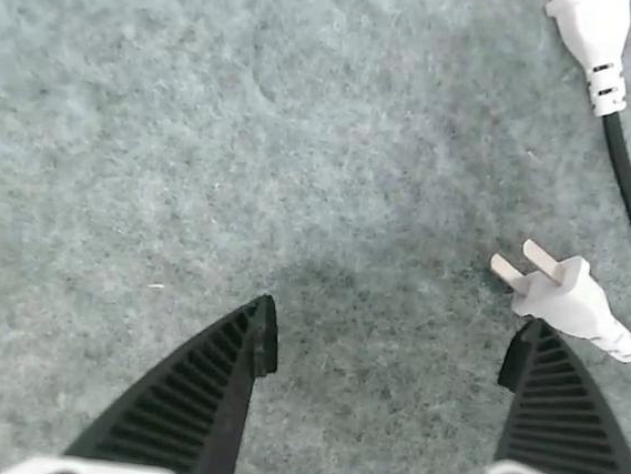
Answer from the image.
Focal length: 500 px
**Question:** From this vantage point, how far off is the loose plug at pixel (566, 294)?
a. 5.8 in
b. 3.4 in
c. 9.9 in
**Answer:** a.

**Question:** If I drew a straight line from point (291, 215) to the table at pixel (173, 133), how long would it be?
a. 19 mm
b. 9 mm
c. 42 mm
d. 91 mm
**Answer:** c.

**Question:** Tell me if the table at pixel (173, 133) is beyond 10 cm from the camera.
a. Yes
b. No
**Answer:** a.

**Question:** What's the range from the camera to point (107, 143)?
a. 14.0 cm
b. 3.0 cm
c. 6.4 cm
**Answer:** a.

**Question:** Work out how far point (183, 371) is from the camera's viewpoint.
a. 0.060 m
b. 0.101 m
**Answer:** b.

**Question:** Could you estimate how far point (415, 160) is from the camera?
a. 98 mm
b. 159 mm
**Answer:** b.

